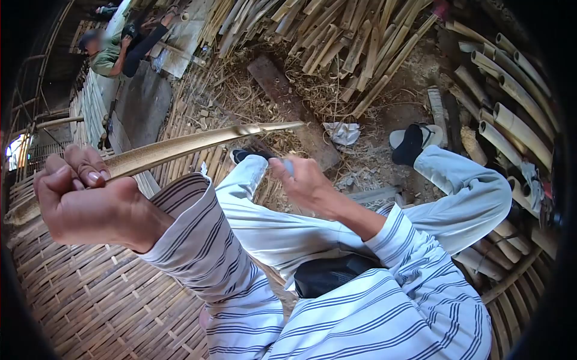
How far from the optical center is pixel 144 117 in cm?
124.8

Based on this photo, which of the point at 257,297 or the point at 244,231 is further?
the point at 244,231

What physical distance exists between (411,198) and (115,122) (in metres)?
2.82

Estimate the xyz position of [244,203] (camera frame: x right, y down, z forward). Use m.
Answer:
(-0.111, 0.069, 0.536)

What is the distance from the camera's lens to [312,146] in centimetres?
80.1

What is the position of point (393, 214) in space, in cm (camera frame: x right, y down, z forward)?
(19.8, 6.0, 28.4)

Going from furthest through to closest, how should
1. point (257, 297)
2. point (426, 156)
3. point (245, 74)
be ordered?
point (245, 74)
point (426, 156)
point (257, 297)

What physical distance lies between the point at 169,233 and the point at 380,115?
0.80 metres

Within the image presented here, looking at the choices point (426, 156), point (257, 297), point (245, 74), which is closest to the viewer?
point (257, 297)

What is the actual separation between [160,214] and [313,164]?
0.24 meters

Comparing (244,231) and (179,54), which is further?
(179,54)

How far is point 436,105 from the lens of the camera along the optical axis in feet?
1.73

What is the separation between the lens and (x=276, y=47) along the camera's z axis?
2.552 ft

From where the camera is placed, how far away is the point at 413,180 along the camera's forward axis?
66.7 cm

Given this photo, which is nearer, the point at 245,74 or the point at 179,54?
the point at 245,74

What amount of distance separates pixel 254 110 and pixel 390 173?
723 mm

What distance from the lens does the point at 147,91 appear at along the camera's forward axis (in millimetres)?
1187

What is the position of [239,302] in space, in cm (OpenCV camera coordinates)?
(-7.0, 19.8, 24.9)

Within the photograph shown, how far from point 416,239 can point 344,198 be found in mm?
158

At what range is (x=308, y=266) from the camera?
395 millimetres

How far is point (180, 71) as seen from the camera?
102.0cm

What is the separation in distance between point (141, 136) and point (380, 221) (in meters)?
1.80

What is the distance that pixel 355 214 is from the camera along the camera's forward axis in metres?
0.29
